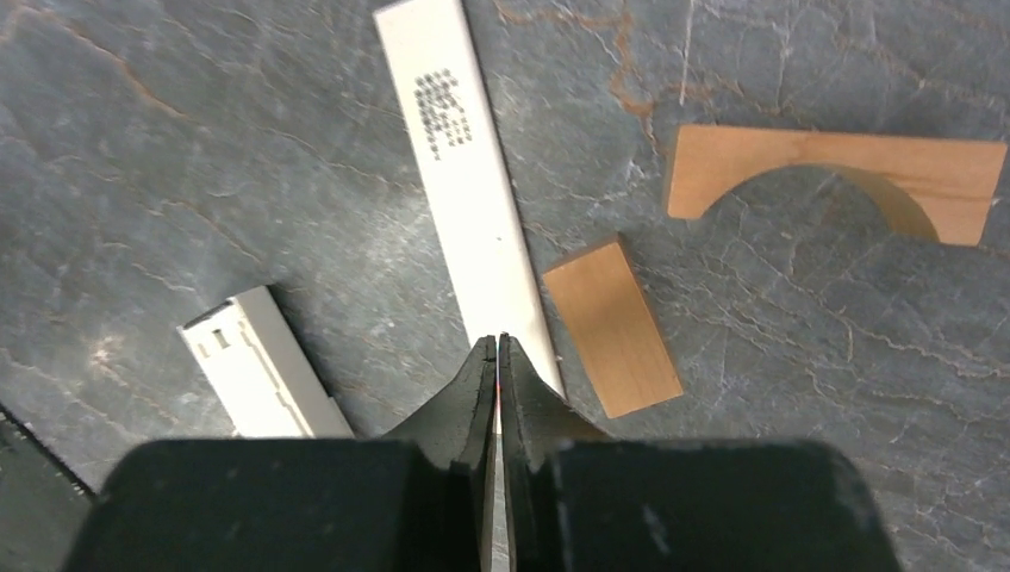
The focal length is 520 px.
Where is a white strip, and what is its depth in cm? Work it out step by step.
Location: (422, 24)
Edge pixels: (432, 211), (510, 190)
Span in the image = √((510 − 432)² + (211 − 190)²) = 81 px
Physical span ≈ 2.8 cm
Distance from the camera = focal length × physical span / span in the image = 520 × 2.8 / 81 = 18.0 cm
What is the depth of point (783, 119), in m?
0.152
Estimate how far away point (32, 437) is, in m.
0.253
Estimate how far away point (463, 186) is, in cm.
17.4
